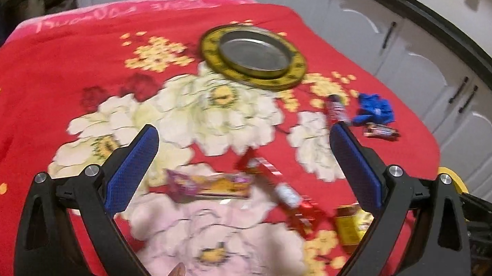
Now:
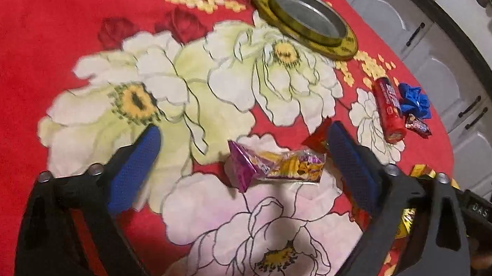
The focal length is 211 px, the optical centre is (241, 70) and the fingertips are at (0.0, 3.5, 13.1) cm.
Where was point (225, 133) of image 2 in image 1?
[168, 165]
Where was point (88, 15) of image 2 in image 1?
[70, 86]
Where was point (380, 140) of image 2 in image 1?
[324, 155]
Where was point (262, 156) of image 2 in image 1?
[193, 179]
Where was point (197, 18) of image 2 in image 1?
[151, 79]
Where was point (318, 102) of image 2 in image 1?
[252, 133]
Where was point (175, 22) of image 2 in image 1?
[135, 85]
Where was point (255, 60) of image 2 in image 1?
[194, 107]
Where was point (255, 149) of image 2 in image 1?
[189, 174]
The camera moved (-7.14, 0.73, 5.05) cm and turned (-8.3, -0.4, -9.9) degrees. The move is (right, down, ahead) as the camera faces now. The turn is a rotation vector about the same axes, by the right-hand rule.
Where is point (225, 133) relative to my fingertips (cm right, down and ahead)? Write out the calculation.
Same point in image 1: (168, 165)
Lens distortion: too large to triangulate
Depth: about 14.4 cm
Right of the camera: about -1.2 cm
Down from the camera: about 4.5 cm
Offset = (right, down, depth) - fingertips = (-1.2, 4.5, 14.4) - (0.0, 3.5, 13.1) = (-1.2, 1.0, 1.3) cm
Is that point where the fingertips would close? maybe
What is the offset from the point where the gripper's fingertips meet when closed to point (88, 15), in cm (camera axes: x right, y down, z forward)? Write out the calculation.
Same point in image 1: (70, 86)
Lens distortion: too large to triangulate
Depth: about 17.5 cm
Right of the camera: about -16.4 cm
Down from the camera: about -5.9 cm
Offset = (right, down, depth) - fingertips = (-16.4, -5.9, 17.5) - (0.0, 3.5, 13.1) = (-16.4, -9.4, 4.4) cm
Is that point where the fingertips would close? no
